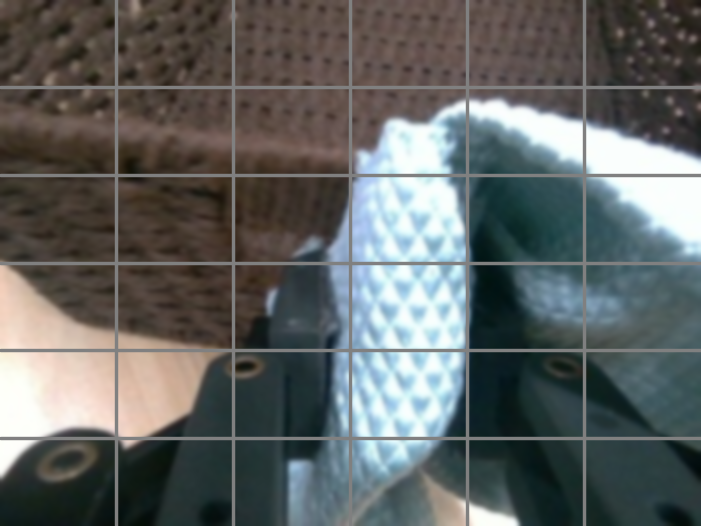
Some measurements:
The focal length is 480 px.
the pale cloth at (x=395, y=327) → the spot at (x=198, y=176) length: 66 mm
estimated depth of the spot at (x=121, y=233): 135 mm
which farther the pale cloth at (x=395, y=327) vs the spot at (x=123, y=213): the spot at (x=123, y=213)
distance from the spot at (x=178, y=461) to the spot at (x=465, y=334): 43 mm
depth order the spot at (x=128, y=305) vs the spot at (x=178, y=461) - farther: the spot at (x=128, y=305)
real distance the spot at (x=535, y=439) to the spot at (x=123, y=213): 112 mm
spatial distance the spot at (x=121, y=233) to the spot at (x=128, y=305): 53 mm
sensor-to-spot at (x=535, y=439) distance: 65 mm
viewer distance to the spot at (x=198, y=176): 110 mm
